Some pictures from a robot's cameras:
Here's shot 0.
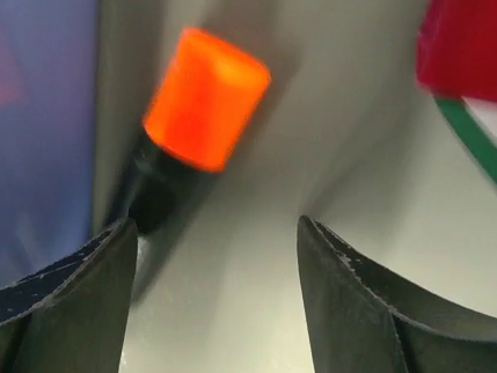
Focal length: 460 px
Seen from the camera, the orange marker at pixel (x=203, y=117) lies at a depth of 12.7 centimeters.
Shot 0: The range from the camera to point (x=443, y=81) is 10.8 centimeters.
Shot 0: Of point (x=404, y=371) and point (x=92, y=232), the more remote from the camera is point (x=92, y=232).
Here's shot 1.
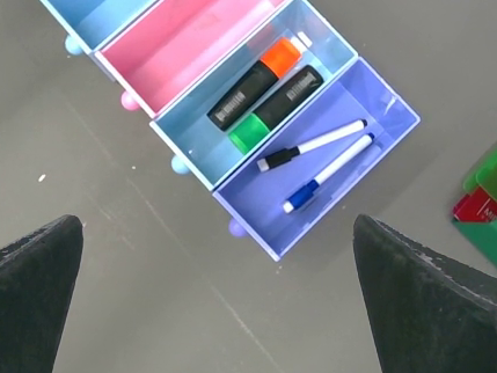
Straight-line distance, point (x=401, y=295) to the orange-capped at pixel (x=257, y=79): 33.6 centimeters.
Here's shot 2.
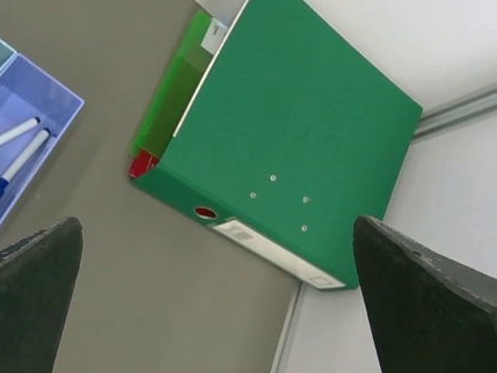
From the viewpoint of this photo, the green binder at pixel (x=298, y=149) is 55.6 centimeters away.
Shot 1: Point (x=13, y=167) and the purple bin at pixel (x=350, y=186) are 31.6 centimeters apart.
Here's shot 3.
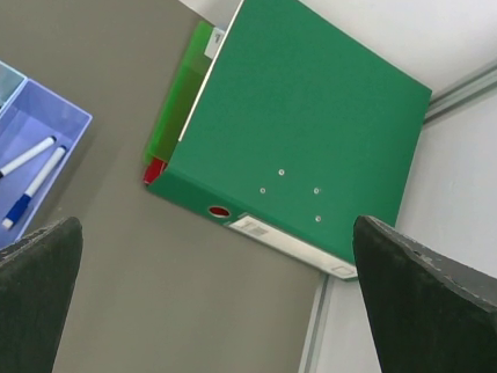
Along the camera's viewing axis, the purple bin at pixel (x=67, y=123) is 48.6 centimeters out.
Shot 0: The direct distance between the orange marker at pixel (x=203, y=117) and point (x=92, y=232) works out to 7.6 centimeters.
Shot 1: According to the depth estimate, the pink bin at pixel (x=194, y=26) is 43.8 centimeters from the camera.
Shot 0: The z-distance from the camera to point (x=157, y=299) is 18.5 centimeters.
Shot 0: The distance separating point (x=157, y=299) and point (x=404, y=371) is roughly 13.5 centimeters.
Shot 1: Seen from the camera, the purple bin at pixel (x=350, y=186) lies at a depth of 37.1 centimeters.
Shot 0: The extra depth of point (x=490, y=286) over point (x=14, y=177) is 4.2 centimeters.
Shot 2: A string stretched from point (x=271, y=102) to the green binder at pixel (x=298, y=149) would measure 6.6 centimeters.
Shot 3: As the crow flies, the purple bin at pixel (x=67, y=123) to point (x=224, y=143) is 17.5 centimeters.
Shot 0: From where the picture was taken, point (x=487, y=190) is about 13.9 centimeters away.
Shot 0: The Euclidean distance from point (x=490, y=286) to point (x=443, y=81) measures 8.2 centimeters.
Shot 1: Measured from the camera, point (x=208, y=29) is 43.9 centimeters away.
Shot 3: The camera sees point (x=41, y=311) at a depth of 11.4 centimeters.
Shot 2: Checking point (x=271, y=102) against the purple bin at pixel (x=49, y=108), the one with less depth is the purple bin at pixel (x=49, y=108).
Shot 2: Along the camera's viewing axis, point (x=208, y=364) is 52.8 centimeters out.
